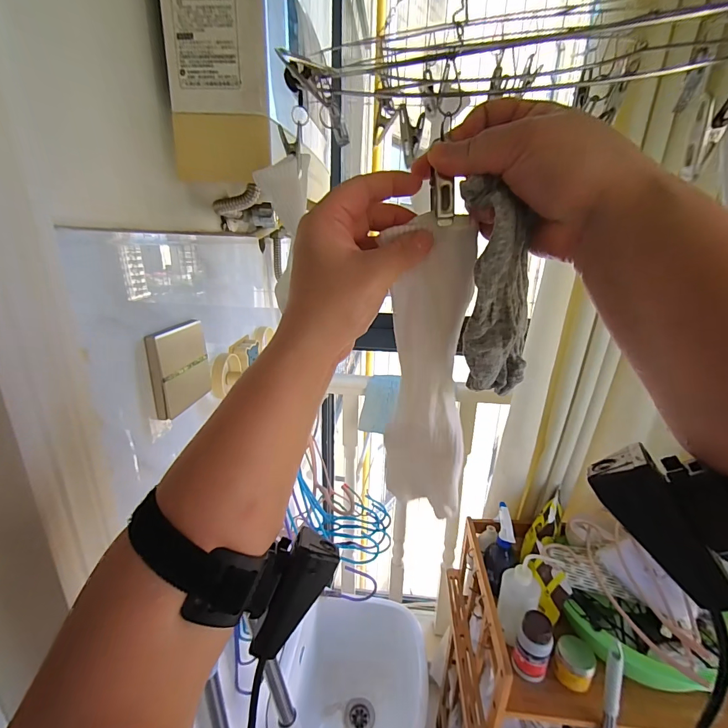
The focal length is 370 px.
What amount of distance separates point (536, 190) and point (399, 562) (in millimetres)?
1339

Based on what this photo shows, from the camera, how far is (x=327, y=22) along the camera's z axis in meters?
0.505

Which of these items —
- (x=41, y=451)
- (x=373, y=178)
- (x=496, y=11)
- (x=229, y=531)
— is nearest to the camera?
(x=229, y=531)

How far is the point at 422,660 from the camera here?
3.177 feet

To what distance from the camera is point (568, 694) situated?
661mm

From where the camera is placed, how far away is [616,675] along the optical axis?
1.953 ft

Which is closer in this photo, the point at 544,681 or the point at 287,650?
the point at 544,681

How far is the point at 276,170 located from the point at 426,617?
1.554 m

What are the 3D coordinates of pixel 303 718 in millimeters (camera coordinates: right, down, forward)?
(-154, 904, 936)

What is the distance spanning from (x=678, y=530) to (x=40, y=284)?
383 millimetres

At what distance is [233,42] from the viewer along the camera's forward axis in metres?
0.351

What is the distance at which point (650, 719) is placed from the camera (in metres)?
0.687

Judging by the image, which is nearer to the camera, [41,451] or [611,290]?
[611,290]

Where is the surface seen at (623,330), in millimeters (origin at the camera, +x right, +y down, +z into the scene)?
(131, -17, 185)

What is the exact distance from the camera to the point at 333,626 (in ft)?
3.699

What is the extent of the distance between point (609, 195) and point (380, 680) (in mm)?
1349

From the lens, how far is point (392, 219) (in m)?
0.242

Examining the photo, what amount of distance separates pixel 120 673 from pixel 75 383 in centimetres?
19.3

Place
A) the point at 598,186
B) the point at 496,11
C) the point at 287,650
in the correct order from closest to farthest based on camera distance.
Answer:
the point at 598,186
the point at 496,11
the point at 287,650

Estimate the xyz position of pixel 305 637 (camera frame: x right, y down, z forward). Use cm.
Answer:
(-15.2, 70.7, 95.0)

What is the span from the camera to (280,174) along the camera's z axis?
33.2 cm

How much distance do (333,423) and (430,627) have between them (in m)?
0.841

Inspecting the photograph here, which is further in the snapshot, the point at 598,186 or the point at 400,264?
the point at 400,264
